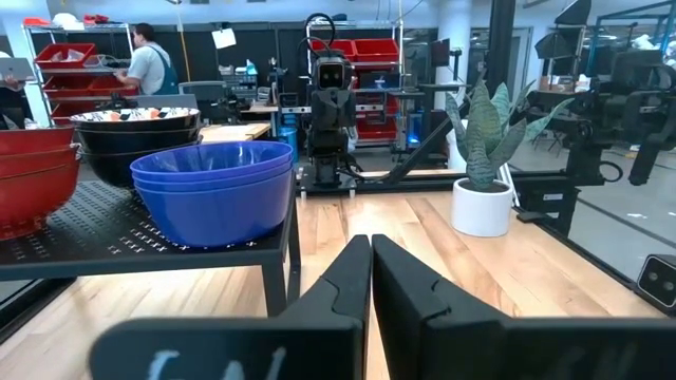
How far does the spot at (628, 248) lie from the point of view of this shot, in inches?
88.4

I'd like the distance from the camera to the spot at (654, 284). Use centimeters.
37.4

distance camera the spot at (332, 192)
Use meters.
0.763

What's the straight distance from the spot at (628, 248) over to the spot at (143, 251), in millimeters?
2891

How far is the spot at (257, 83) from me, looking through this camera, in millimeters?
3792

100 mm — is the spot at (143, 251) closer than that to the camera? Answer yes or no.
no

